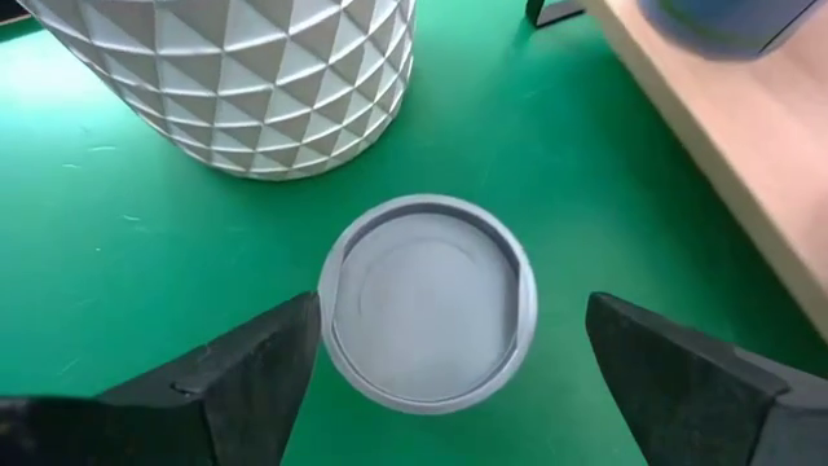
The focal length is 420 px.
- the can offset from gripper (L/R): 6 mm to the left.
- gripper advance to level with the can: 12 mm.
